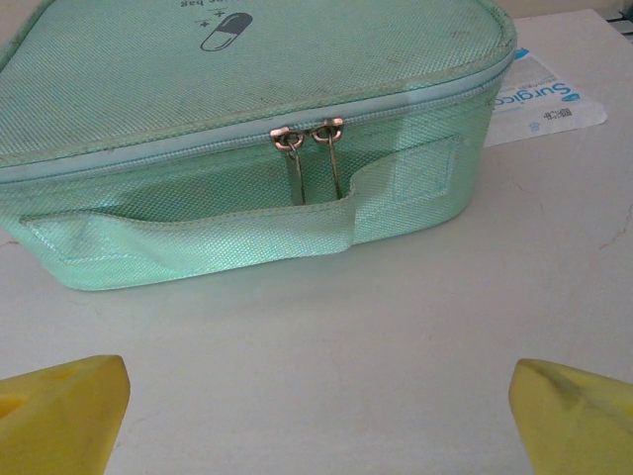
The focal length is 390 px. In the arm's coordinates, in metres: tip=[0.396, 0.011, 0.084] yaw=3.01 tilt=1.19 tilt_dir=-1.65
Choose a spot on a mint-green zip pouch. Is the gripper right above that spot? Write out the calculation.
Mint-green zip pouch: pixel (248, 130)
Spot straight below the gripper: (340, 447)
Error right in the picture ≈ -0.024 m
Error up in the picture ≈ 0.086 m
Picture right, in the arm's axes = (cos(yaw), sin(yaw)) = (cos(3.01), sin(3.01)) = (-0.991, 0.131)
Picture up, in the arm's axes = (-sin(yaw), cos(yaw)) = (-0.131, -0.991)
Move = error right × picture right + error up × picture up = -0.024 × (-0.991, 0.131) + 0.086 × (-0.131, -0.991) = (0.013, -0.088) m
Target = tip + move = (0.396, 0.011) + (0.013, -0.088) = (0.409, -0.077) m
Distance to move = √(0.013² + (-0.088)²) = 0.089 m
Lined up (within 0.02 m)? 0.089 ≥ 0.02, so no
